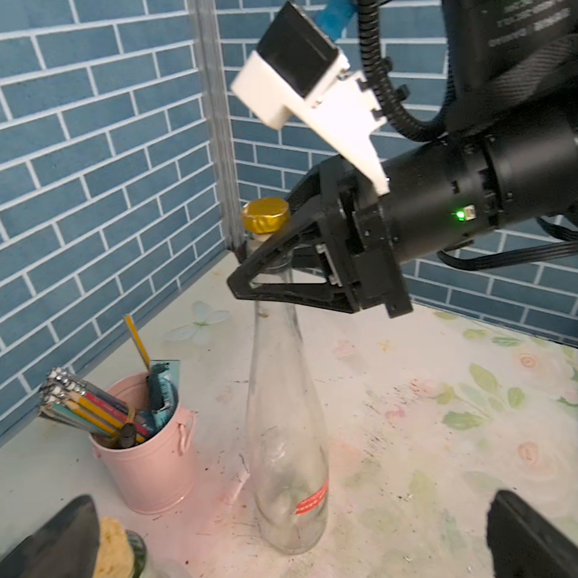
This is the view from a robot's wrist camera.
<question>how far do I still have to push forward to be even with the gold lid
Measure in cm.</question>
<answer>around 15.6 cm</answer>
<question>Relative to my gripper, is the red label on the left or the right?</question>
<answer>right</answer>
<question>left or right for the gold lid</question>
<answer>left</answer>
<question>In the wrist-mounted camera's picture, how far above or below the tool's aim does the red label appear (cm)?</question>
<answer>24.1 cm down</answer>
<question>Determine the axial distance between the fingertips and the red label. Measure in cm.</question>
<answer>around 16.9 cm</answer>
